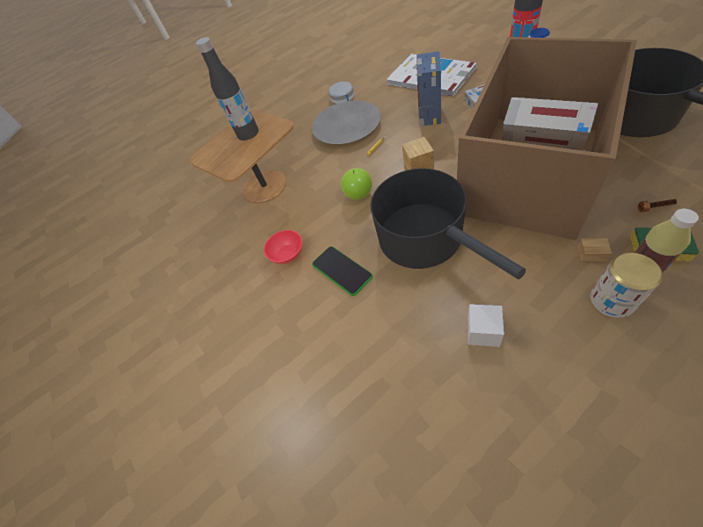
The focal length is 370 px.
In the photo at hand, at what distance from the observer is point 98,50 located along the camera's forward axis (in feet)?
6.518

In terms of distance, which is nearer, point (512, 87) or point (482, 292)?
point (482, 292)

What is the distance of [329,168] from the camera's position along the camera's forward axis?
3.525ft

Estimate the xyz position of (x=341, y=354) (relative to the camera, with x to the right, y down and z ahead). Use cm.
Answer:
(-2.0, 18.3, 74.3)

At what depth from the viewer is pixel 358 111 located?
1.191 m

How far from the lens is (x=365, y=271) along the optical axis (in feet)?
2.740

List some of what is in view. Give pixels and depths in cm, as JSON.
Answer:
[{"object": "plate", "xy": [345, 122], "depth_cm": 117.8}, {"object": "can", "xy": [626, 285], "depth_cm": 60.2}, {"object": "bolt", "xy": [648, 205], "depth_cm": 77.6}, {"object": "block", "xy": [594, 249], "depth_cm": 73.7}]

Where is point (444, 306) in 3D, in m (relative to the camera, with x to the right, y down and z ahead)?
(0.190, 0.088, 0.759)

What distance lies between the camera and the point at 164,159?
126.6cm

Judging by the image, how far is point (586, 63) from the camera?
84.5 centimetres

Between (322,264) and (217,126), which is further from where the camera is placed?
(217,126)

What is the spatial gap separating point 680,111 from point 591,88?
0.666 ft

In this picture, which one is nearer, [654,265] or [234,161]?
[654,265]

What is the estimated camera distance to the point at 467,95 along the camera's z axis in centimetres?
110.4

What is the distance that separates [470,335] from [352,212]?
0.442 meters

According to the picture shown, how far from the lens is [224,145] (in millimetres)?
958

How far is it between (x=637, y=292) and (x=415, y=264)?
39.0 centimetres

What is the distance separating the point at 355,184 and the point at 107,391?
2.378ft
